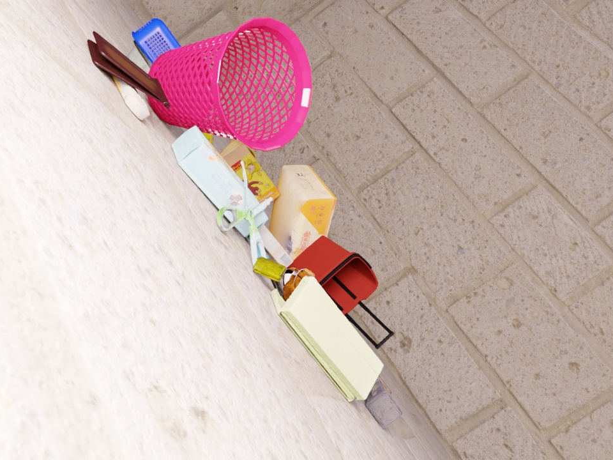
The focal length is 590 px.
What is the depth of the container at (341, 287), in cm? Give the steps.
Endpoints: (303, 250), (393, 334)
Physical span ≈ 22.6 cm
Span in the image = √((393 - 303)² + (334 - 250)²) = 123 px
Depth = focal length · physical span / span in the image = 590 · 22.6 / 123 = 108.4 cm
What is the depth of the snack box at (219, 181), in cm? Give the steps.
Endpoints: (180, 134), (258, 226)
Physical span ≈ 18.4 cm
Span in the image = √((258 - 180)² + (226 - 134)²) = 121 px
Depth = focal length · physical span / span in the image = 590 · 18.4 / 121 = 89.7 cm
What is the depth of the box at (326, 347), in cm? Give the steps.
Endpoints: (274, 290), (363, 400)
Physical span ≈ 19.6 cm
Span in the image = √((363 - 274)² + (400 - 290)²) = 141 px
Depth = focal length · physical span / span in the image = 590 · 19.6 / 141 = 82.0 cm
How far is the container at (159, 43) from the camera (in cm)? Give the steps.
Endpoints: (144, 24), (164, 53)
Physical span ≈ 6.4 cm
Span in the image = √((164 - 144)² + (53 - 24)²) = 35 px
Depth = focal length · physical span / span in the image = 590 · 6.4 / 35 = 107.9 cm
